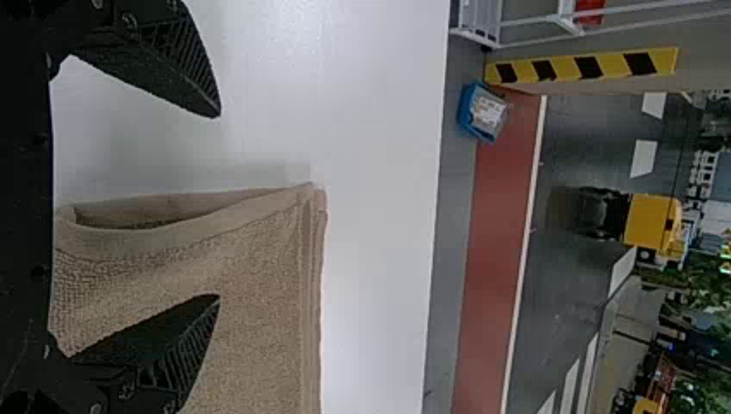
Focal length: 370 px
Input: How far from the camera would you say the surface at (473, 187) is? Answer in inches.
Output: 82.3 inches
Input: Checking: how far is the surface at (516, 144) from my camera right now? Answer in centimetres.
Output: 241.1 centimetres
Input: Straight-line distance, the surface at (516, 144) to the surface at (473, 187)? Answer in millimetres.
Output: 574 millimetres
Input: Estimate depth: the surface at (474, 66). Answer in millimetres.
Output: 1891 millimetres
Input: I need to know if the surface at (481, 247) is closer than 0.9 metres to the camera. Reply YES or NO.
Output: NO
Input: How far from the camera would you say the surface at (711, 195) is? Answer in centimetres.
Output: 1153.2 centimetres
